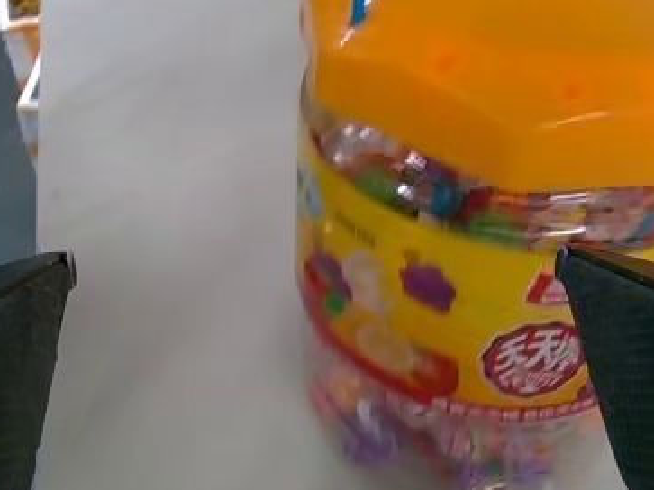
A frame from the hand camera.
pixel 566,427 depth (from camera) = 0.249 metres
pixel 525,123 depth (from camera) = 0.165 metres
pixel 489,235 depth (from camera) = 0.192 metres
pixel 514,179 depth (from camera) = 0.174 metres
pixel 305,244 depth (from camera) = 0.257 metres
